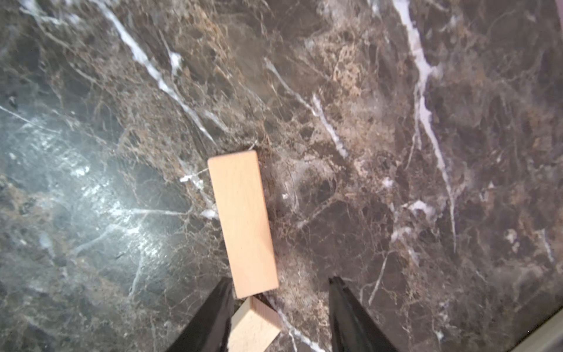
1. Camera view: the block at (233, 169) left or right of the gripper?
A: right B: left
B
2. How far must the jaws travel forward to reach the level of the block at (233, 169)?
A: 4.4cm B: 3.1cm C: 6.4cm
A
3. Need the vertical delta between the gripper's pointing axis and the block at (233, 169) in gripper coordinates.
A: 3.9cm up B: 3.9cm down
A
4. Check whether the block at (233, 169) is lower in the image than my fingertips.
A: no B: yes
A
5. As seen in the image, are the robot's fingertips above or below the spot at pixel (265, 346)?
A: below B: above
B
